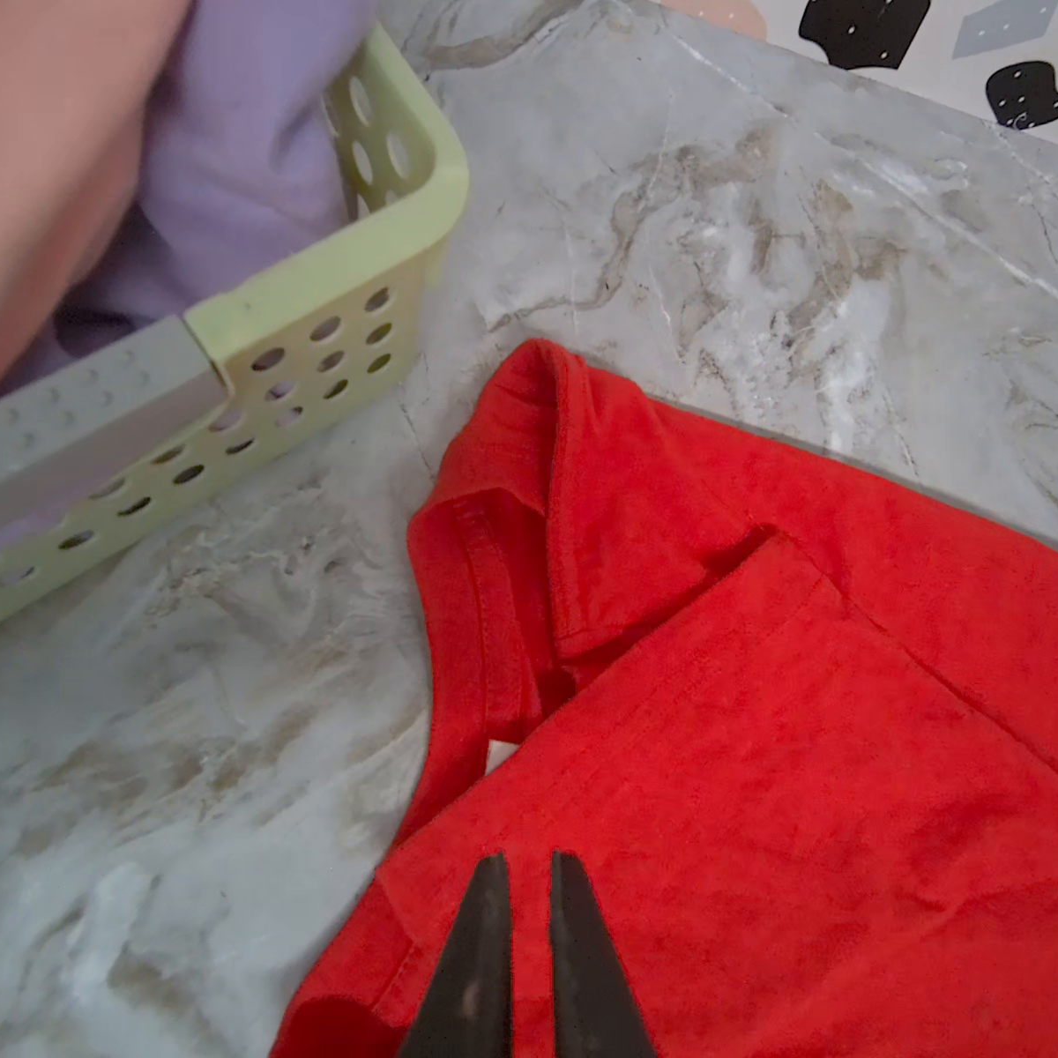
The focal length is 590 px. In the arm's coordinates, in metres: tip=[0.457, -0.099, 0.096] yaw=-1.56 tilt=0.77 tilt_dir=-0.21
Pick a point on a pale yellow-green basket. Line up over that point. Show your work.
Pale yellow-green basket: pixel (324, 346)
Where the gripper would land: (472, 823)
Error right in the image ≈ -0.043 m
Error up in the image ≈ 0.106 m
Image right, in the arm's axes = (cos(yaw), sin(yaw)) = (cos(-1.56), sin(-1.56)) = (0.011, -1.000)
Image up, in the arm's axes = (-sin(yaw), cos(yaw)) = (1.000, 0.011)
Move = error right * image right + error up * image up = -0.043 * (0.011, -1.000) + 0.106 * (1.000, 0.011) = (0.106, 0.044) m
Goal = tip + move = (0.457, -0.099) + (0.106, 0.044) = (0.563, -0.055) m
Distance to move = sqrt(0.106^2 + 0.044^2) = 0.115 m
Lined up to begin with (within 0.02 m)? 0.115 >= 0.02, so no
